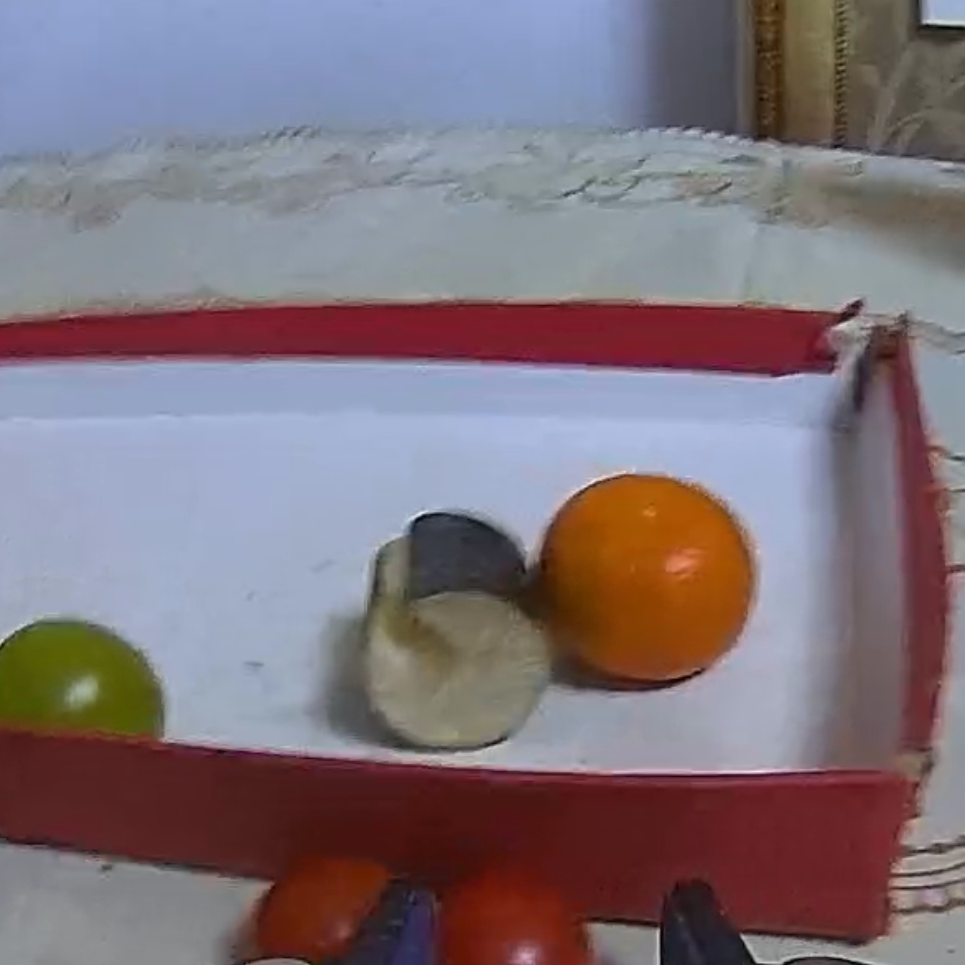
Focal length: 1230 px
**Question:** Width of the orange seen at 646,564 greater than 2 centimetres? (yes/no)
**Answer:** Yes.

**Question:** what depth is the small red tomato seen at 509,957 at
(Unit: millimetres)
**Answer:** 167 millimetres.

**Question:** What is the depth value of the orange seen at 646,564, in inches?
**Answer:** 9.0 inches.

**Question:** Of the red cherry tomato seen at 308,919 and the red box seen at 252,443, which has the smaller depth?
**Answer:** The red cherry tomato.

